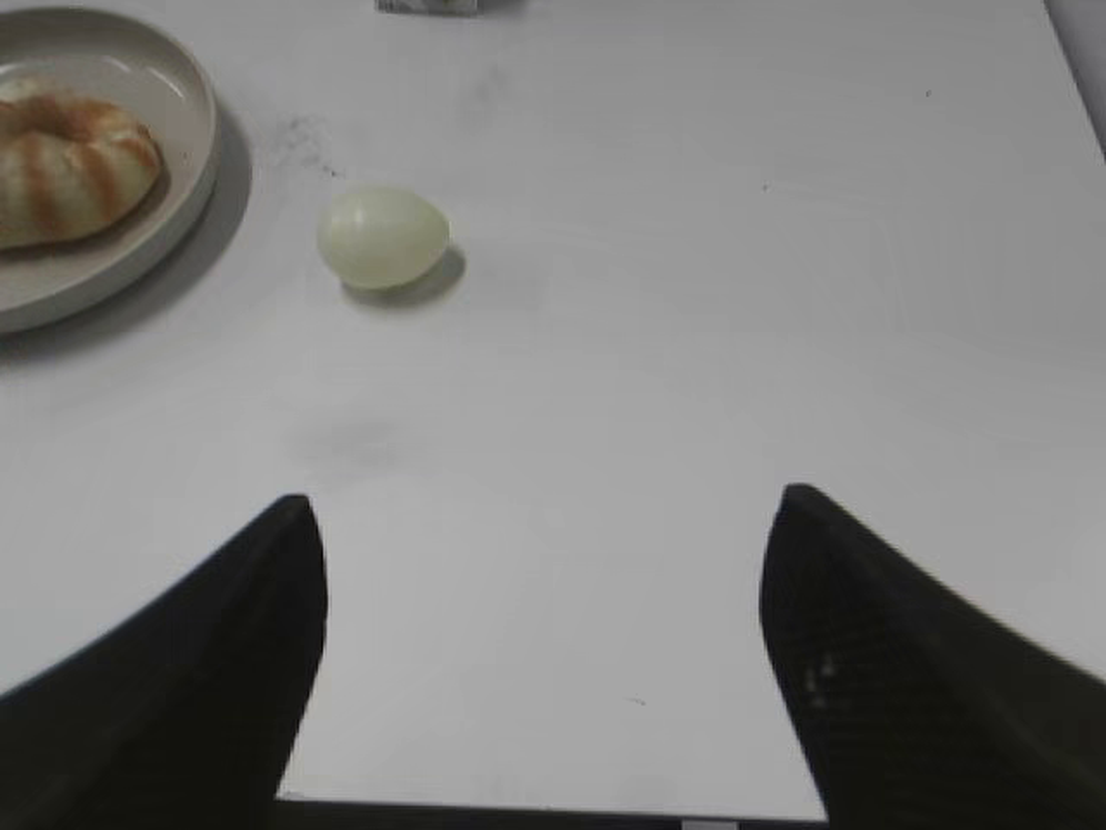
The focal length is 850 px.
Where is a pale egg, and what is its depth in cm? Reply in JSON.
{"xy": [384, 234], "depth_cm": 37.8}
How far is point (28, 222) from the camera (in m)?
0.396
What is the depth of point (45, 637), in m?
0.330
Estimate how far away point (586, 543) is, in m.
0.349
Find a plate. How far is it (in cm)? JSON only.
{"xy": [182, 121], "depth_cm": 46.2}
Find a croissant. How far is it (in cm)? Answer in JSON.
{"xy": [69, 166], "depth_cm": 39.5}
